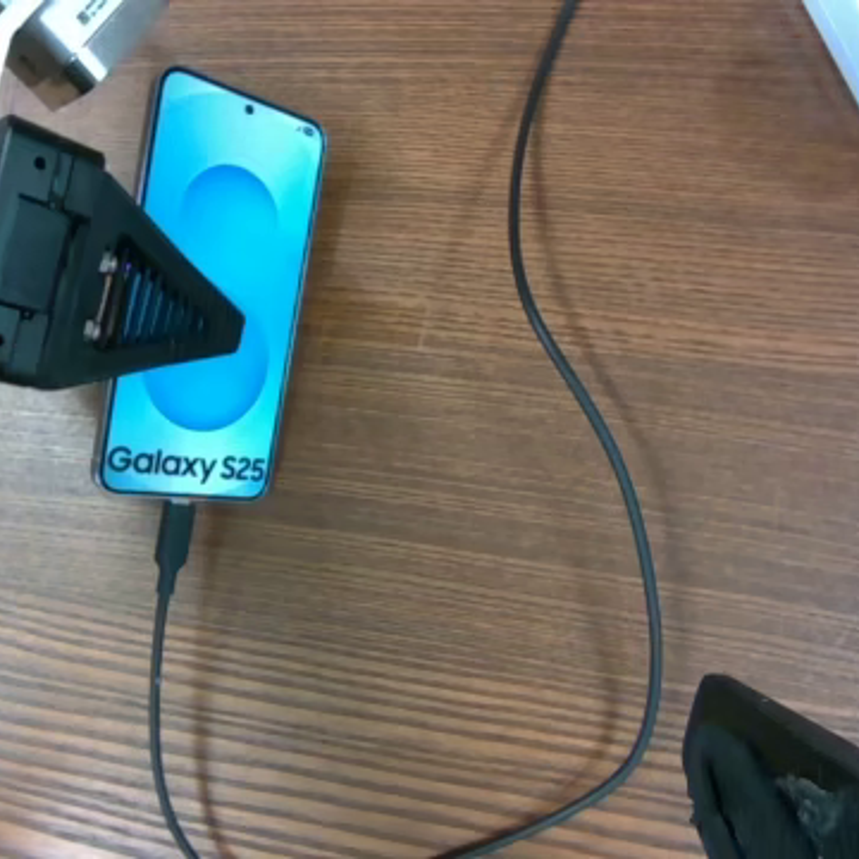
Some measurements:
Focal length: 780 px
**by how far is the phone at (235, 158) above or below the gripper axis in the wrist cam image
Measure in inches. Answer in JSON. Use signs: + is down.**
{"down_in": -1.7}

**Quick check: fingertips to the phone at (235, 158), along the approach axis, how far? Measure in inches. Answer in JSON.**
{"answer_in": 8.4}

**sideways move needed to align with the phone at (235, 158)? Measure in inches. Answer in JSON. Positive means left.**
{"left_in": 1.2}

